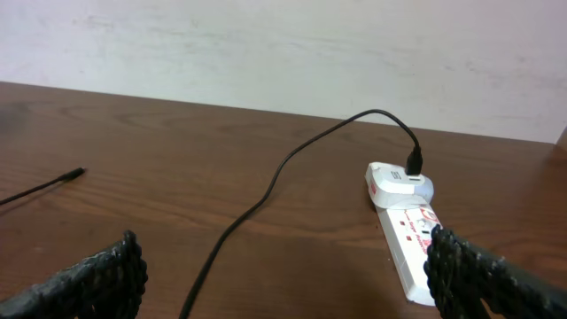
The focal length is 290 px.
### Which one is more distant from the lens: the strip at (407, 244) or pixel (439, 219)?
Pixel (439, 219).

### Next: depth of the pale wall at (283, 53) minus depth of pixel (34, 260).
28.7 cm.

### How far is the pale wall at (283, 53) to the strip at (407, 244)?
41.2 cm.

### Taking depth into account, what's the distance between pixel (142, 56) and pixel (416, 46)?
53.6 cm.

### Distance of pixel (252, 58) from the lens?
56.6 cm.

### Judging from the image, how far is pixel (34, 260) from pixel (252, 58)?
45.3 cm.

### Pixel (416, 46) — depth?
53.5 cm.

### Checking: how far is pixel (142, 56) from my camera right now?
57.5 cm.

